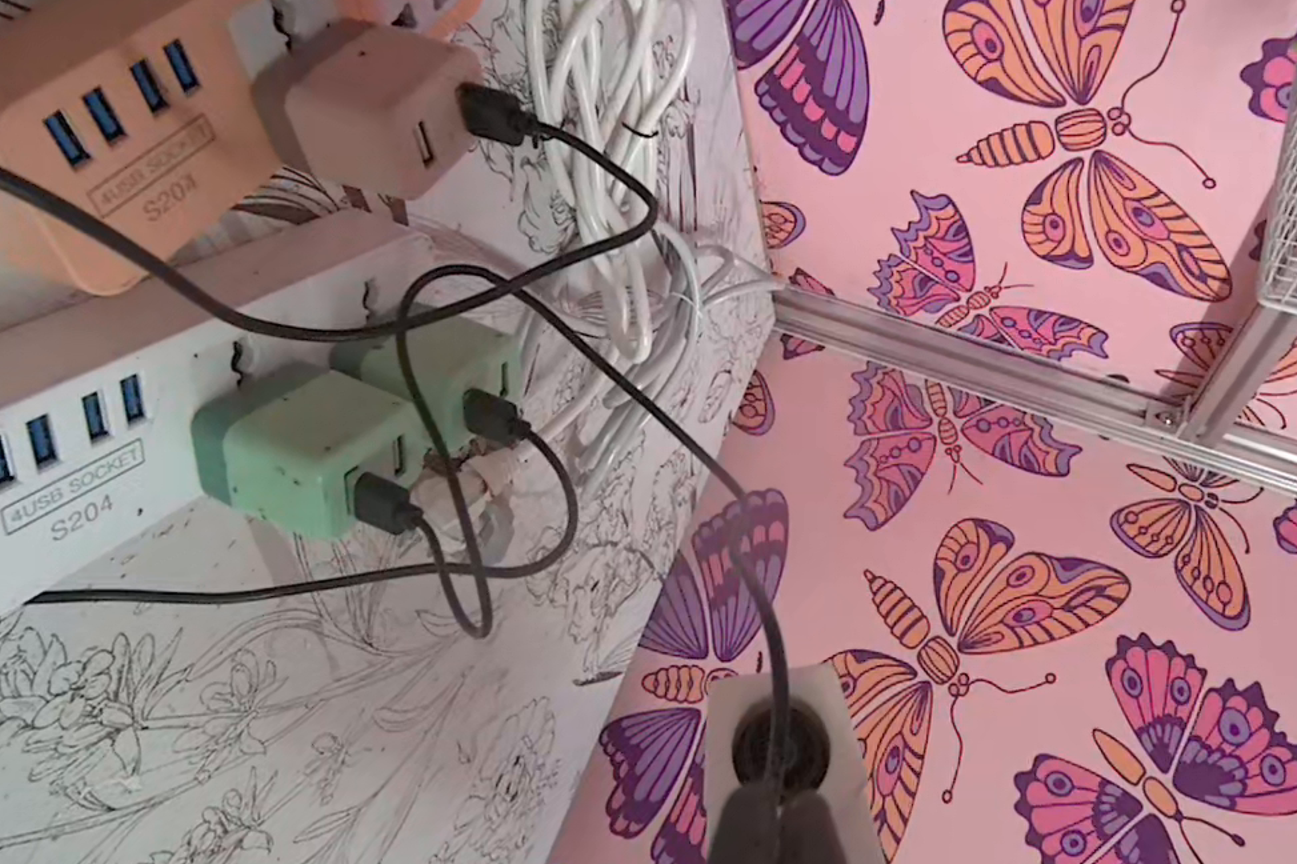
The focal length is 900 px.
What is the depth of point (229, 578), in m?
0.315
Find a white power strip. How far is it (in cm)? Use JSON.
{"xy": [71, 467], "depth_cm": 21.9}
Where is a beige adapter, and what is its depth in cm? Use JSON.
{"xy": [373, 106], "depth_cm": 22.8}
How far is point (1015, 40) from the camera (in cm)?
56.7
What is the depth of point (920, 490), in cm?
83.5
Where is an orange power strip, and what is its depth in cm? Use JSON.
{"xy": [168, 106], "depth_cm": 21.8}
